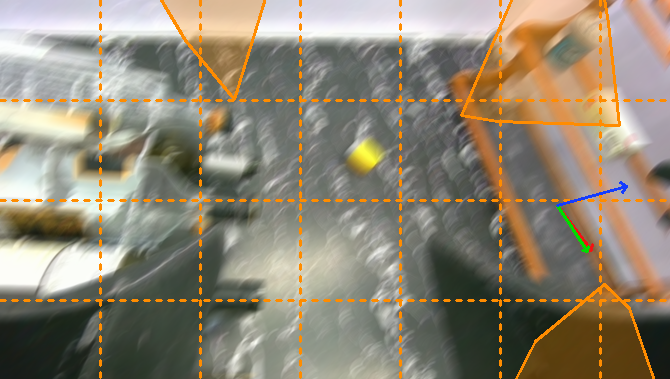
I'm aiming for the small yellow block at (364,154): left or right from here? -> For the small yellow block at (364,154), it's right.
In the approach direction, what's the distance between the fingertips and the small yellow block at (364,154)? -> It's 33.6 cm.
